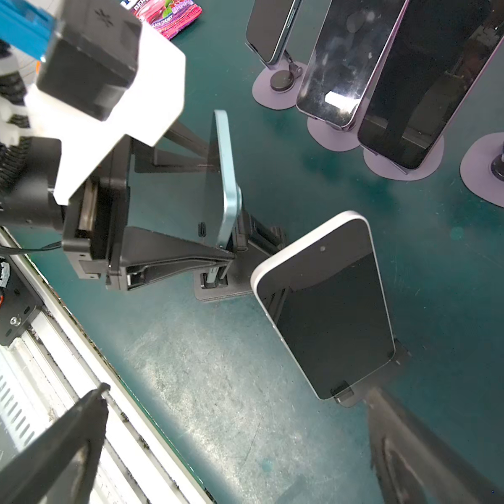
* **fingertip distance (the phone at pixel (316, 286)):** 3.5 inches.
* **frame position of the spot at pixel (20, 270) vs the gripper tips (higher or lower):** Higher.
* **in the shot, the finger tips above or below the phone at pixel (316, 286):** Below.
